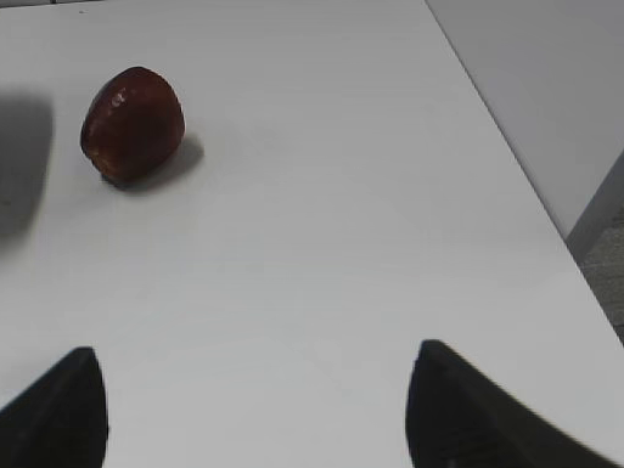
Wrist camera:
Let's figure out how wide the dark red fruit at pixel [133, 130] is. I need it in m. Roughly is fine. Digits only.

0.08

